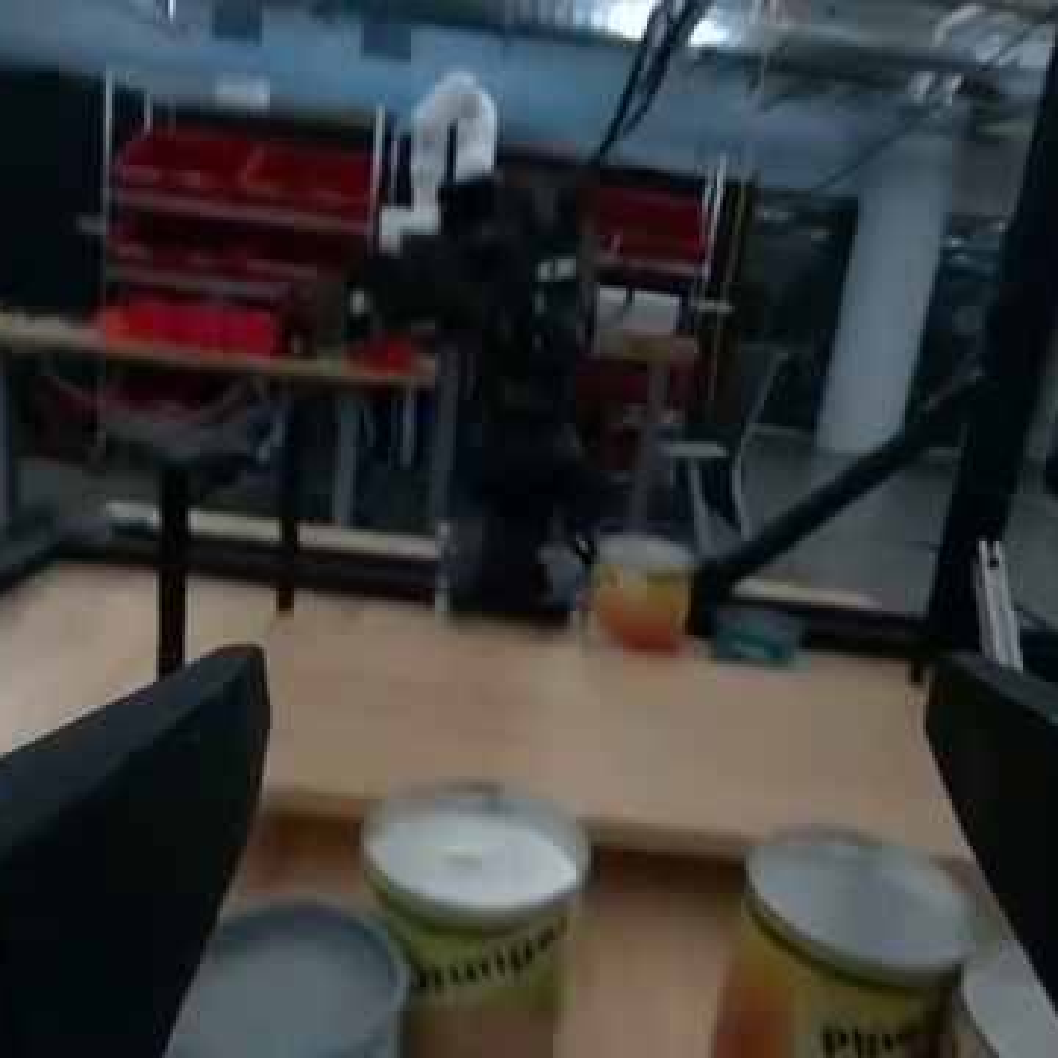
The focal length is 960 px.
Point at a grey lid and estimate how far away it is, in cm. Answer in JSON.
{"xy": [298, 994], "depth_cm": 24.3}
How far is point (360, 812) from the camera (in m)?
0.403
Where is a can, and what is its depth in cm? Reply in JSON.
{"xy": [853, 950], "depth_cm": 25.5}
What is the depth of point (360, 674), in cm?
51.9
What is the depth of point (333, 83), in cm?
420.8
